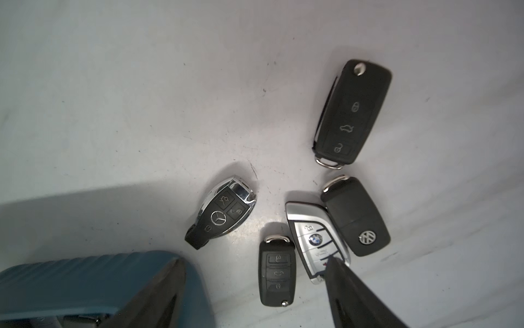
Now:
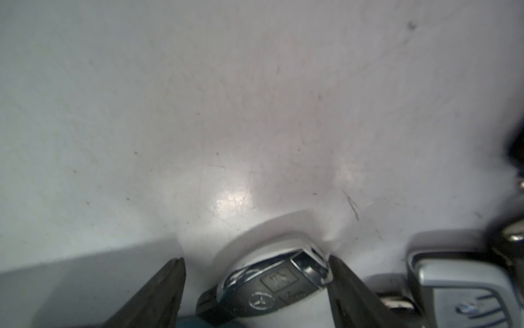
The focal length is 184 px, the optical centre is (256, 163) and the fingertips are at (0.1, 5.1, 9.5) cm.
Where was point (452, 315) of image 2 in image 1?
[308, 244]
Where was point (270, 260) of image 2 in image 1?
[218, 188]
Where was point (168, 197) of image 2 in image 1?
[160, 152]
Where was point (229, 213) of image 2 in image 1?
[191, 166]
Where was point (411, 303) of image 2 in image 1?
[289, 238]
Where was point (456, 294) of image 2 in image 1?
[306, 227]
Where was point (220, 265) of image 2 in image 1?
[190, 208]
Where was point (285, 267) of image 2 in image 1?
[226, 192]
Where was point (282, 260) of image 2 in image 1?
[225, 186]
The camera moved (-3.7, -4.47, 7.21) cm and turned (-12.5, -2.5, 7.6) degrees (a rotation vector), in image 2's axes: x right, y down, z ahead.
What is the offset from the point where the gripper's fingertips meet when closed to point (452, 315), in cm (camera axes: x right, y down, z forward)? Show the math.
Match in image 1: (308, 244)
Lens distortion: small
Without the rotation = (308, 244) rotated by (12.5, 2.5, -7.6) degrees = (320, 193)
Shift in x = 320 - 452 = -132 px
Pixels from centre = 320 - 256 = 64 px
Depth = (focal length × move right - pixels from centre × move ahead) / shift = (184 × (-3.7) - 64 × 7.21) / (-132) = (-680.8 - 461.44) / (-132) = -1142.24 / (-132) = 8.7 cm
Right of the camera ≈ 9.4 cm
Down from the camera ≈ 6.7 cm
From the fingertips = (right, down, depth) - fingertips = (9.4, 6.7, 8.7) - (0.1, 5.1, 9.5) = (9.3, 1.6, -0.8) cm
Would closing now pinch that exact spot? no
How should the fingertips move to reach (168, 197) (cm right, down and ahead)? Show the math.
Match in image 1: (160, 152)
Lens distortion: small
Without the rotation = (160, 152) rotated by (12.5, 2.5, -7.6) degrees = (164, 124)
Shift in y = 124 - 197 = -73 px
Pixels from centre = 124 - 163 = -39 px
Depth = (focal length × move down - pixels from centre × move ahead) / shift = (184 × (-4.47) - (-39) × 7.21) / (-73) = (-822.48 - (-281.19)) / (-73) = -541.29 / (-73) = 7.4 cm
Right of the camera = (x - centre x) × depth / focal length = (168 - 256) × 7.4 / 184 = -3.5 cm
Down from the camera = (y - centre y) × depth / focal length = (197 - 163) × 7.4 / 184 = 1.4 cm
From the fingertips = (right, down, depth) - fingertips = (-3.5, 1.4, 7.4) - (0.1, 5.1, 9.5) = (-3.6, -3.7, -2.1) cm
Would closing now pinch that exact spot? no
